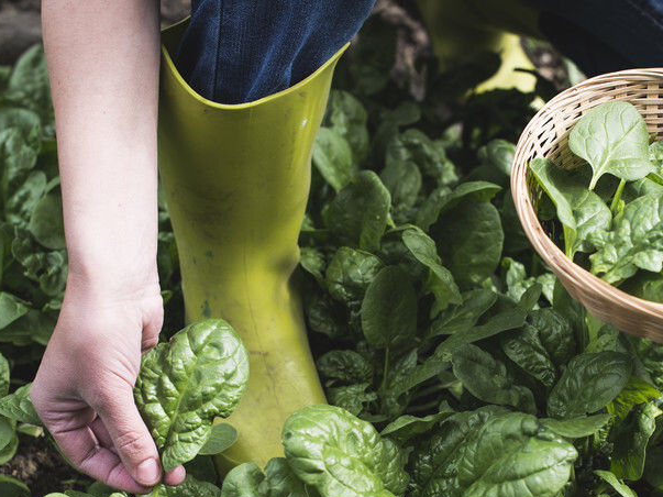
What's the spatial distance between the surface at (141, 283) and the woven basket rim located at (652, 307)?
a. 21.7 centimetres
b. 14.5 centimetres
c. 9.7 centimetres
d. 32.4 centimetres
d.
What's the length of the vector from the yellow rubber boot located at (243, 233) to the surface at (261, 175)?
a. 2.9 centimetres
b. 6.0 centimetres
b.
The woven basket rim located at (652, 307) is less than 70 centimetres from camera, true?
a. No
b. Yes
a.
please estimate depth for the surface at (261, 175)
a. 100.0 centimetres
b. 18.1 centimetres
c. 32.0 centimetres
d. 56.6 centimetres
a.
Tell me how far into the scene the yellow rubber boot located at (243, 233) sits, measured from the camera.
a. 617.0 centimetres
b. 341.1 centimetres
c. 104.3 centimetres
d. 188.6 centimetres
c.
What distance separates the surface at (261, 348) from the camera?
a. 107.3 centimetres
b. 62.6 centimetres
a.
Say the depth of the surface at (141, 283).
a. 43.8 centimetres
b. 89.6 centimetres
b.
